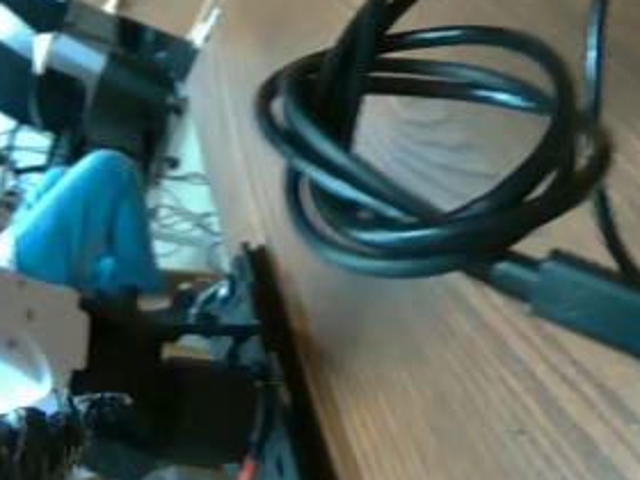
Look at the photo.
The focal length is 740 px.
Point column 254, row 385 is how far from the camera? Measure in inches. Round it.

19

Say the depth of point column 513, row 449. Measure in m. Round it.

0.33

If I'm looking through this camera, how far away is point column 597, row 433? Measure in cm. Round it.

29

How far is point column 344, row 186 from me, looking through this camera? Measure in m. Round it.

0.14

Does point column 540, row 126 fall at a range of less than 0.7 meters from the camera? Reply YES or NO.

YES

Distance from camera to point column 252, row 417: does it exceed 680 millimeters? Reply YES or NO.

NO

